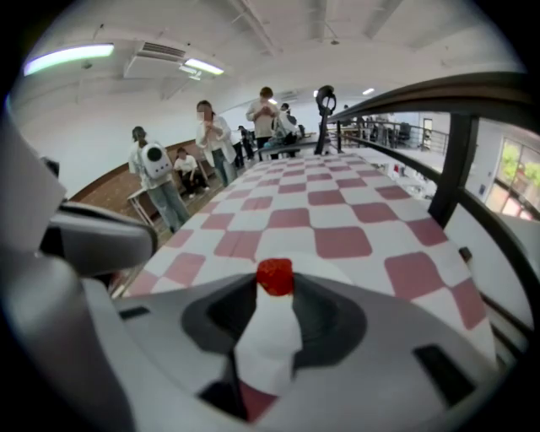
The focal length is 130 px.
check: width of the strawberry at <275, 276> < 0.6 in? no
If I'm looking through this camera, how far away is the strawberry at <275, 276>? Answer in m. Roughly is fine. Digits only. 0.10
